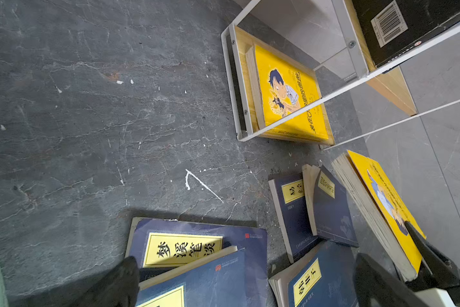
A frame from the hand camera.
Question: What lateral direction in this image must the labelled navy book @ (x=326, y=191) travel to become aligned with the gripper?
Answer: left

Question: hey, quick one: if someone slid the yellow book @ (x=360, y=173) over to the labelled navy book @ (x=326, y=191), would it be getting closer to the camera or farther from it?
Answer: farther

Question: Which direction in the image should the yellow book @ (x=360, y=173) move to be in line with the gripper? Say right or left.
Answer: left

